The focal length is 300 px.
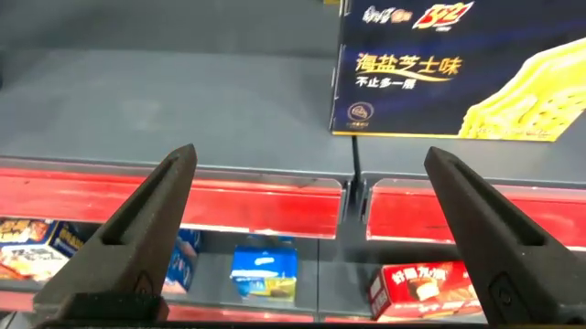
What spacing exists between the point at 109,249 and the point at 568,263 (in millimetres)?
111

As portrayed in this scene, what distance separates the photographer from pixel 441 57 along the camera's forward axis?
173mm

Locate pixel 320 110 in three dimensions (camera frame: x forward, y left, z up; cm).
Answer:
(24.4, -2.3, 4.4)

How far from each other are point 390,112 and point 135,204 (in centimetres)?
17.1

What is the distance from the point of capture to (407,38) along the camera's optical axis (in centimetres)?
16.6

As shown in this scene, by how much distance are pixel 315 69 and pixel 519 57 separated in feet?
0.512

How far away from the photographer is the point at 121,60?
287mm

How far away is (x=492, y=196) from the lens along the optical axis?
92mm

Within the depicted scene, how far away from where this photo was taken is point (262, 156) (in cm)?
21.4

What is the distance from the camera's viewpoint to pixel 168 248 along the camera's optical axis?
3.74 inches

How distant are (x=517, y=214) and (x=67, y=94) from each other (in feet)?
1.054

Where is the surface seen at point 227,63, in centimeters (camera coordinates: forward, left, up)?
(28.5, 6.1, 9.6)

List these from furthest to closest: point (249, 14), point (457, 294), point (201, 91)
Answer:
point (457, 294), point (249, 14), point (201, 91)

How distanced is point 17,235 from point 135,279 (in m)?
0.541

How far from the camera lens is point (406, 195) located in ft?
0.666

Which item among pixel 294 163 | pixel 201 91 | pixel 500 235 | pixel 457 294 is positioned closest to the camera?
pixel 500 235

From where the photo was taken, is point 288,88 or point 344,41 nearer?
point 344,41

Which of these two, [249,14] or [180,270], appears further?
[180,270]

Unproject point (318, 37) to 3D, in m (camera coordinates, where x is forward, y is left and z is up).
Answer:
(0.314, -0.028, 0.134)

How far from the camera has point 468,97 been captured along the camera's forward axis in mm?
192

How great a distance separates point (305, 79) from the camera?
0.882 feet

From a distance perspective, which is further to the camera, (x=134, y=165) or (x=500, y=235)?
(x=134, y=165)

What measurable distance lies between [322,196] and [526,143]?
0.155m
